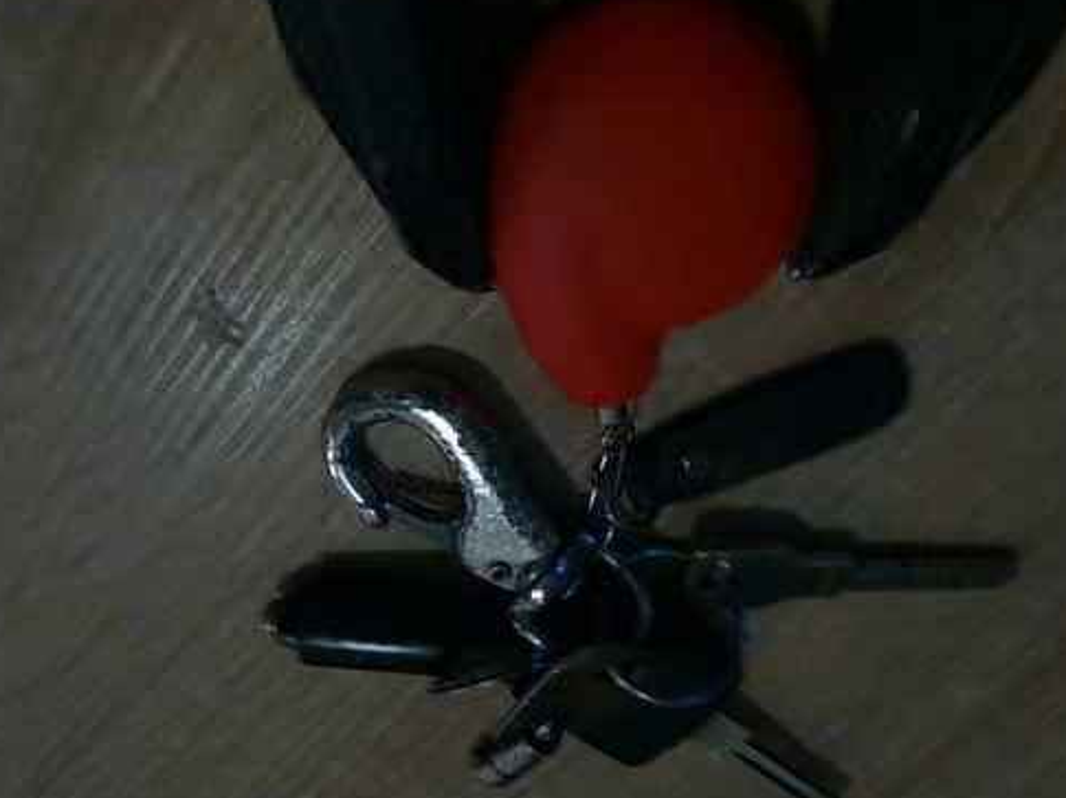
the red fob width (cm) = 4
lens-to-red fob distance (cm) = 9
